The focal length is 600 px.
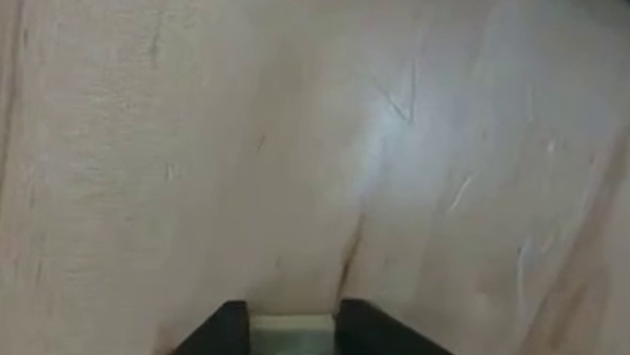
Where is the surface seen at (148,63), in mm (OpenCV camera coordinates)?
(-28, -19, 98)

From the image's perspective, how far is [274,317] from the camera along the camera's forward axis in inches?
4.11

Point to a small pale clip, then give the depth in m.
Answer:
(292,333), 0.103 m

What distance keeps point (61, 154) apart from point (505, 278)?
0.080 metres

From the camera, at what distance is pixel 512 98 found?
10.5 centimetres

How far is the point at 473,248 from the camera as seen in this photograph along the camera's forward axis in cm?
10.7

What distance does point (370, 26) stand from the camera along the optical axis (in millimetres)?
101

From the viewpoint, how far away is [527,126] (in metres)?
0.105

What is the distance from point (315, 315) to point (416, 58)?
47 millimetres

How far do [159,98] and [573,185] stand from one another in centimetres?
7.1

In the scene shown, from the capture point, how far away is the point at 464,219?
10.6 cm

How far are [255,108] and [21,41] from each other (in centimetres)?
4.0

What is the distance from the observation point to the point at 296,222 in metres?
0.103

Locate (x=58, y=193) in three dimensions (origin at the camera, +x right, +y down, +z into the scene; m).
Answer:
(-0.044, 0.003, 0.098)

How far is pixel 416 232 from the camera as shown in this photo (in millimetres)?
105
